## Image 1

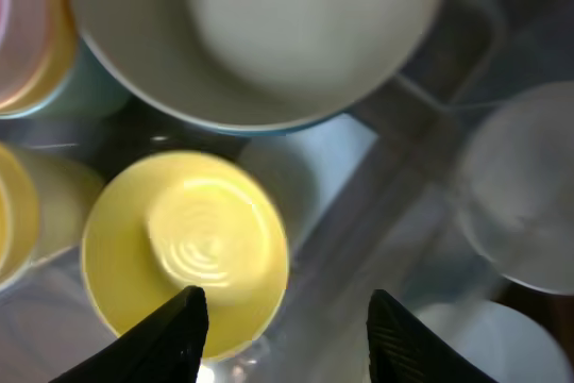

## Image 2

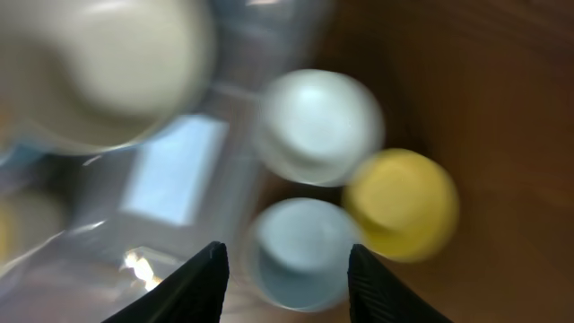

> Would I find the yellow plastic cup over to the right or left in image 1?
Left.
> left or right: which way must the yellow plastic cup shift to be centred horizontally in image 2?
Left.
